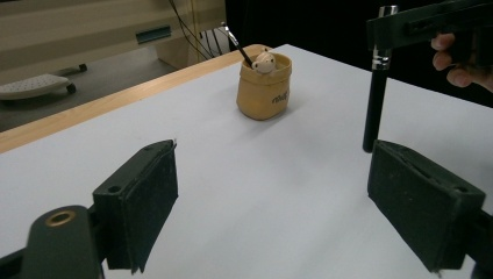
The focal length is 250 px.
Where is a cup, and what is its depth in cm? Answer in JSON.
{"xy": [262, 97], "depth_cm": 36.4}
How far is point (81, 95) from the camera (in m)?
1.612
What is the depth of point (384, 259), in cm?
22.5
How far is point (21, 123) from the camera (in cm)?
138.2
